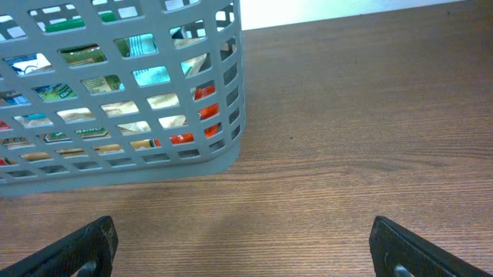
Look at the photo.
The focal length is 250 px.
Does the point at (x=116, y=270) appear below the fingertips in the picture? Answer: yes
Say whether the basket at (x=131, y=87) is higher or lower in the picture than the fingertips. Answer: higher
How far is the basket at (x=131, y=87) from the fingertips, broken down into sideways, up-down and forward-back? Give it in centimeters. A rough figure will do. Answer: 8 left, 3 up, 11 forward
